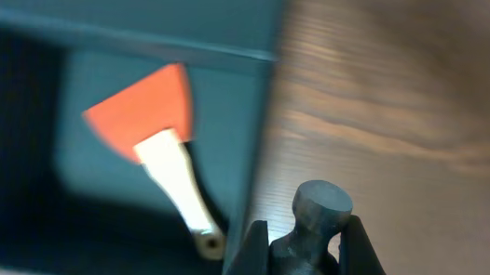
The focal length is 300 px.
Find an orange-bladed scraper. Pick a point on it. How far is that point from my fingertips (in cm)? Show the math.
Where the fingertips would meet: pixel (277, 245), depth ≈ 9.5 cm
Orange-bladed scraper: pixel (142, 120), depth ≈ 27.9 cm
Ahead = object depth − fingertip depth = 27.9 − 9.5 = 18.4 cm
Right of the fingertips ≈ -12.6 cm
Down from the fingertips ≈ -4.8 cm
Straight-line distance = √(ahead² + right² + down²) = √(18.4² + (-12.6)² + (-4.8)²) = 22.8 cm
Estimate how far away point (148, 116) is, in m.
0.279
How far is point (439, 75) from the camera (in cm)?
28.3
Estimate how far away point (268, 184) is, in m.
0.292
